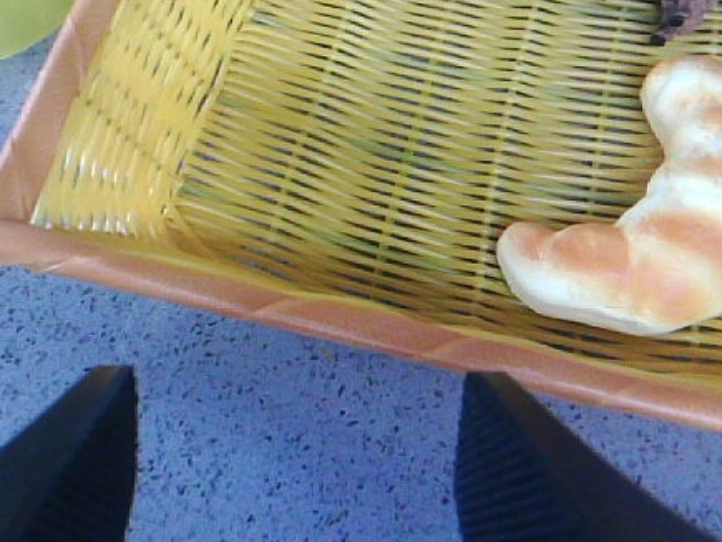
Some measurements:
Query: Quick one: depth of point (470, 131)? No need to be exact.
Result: ~30 cm
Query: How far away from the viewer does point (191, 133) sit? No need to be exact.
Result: ~29 cm
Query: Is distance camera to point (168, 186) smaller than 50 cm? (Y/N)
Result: Y
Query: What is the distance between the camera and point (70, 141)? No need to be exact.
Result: ~23 cm
